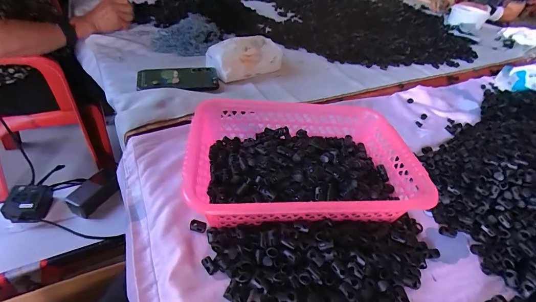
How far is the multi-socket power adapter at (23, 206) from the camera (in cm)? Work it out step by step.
Edges: (2, 205), (51, 205)
Actual span ≈ 11.9 cm
Apparent span = 51 − 2 = 49 px
Focal length ≈ 290 px
Depth = focal length × actual span / apparent span = 290 × 11.9 / 49 = 70.4 cm
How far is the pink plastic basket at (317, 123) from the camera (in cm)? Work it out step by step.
Edges: (181, 188), (436, 188)
Actual span ≈ 36.9 cm
Apparent span = 436 − 181 = 255 px
Depth = focal length × actual span / apparent span = 290 × 36.9 / 255 = 42.0 cm
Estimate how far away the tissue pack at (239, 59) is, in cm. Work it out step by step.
Edges: (206, 66), (280, 48)
Actual span ≈ 17.8 cm
Apparent span = √((280 − 206)² + (66 − 48)²) = 76 px
Depth = focal length × actual span / apparent span = 290 × 17.8 / 76 = 67.9 cm
